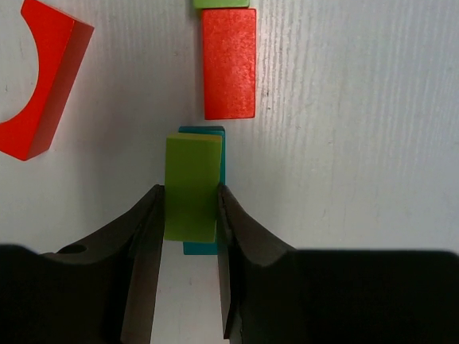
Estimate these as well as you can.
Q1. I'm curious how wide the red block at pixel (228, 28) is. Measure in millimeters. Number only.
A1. 24

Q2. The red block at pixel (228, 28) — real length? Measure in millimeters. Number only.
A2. 49

